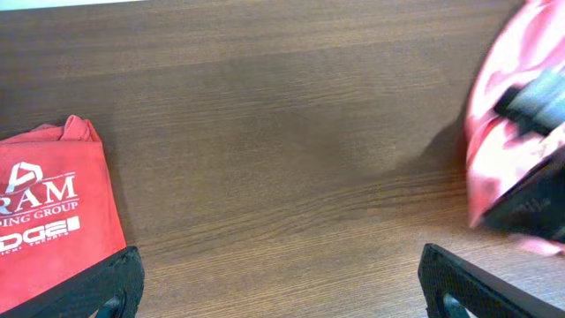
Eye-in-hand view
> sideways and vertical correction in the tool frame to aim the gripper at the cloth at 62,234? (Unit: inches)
9.2 inches left, then 5.1 inches down.
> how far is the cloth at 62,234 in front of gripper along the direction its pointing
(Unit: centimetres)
Approximately 16.2 centimetres.
